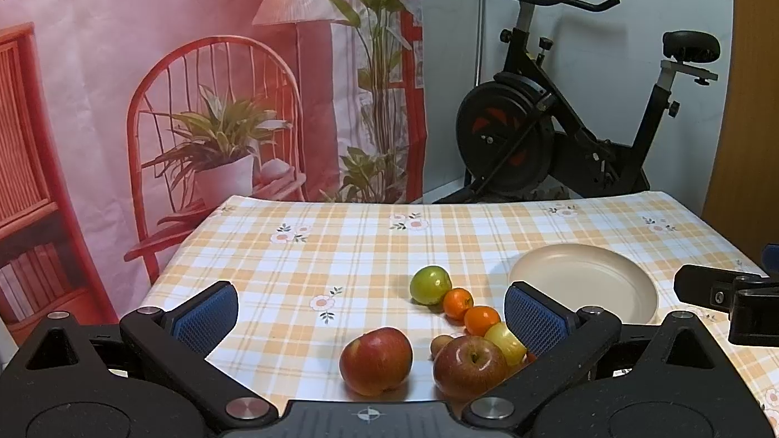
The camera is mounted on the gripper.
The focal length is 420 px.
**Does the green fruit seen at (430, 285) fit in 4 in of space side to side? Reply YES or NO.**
YES.

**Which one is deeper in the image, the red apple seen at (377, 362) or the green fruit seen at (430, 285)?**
green fruit

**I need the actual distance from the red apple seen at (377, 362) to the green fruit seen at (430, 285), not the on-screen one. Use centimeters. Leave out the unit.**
14.0

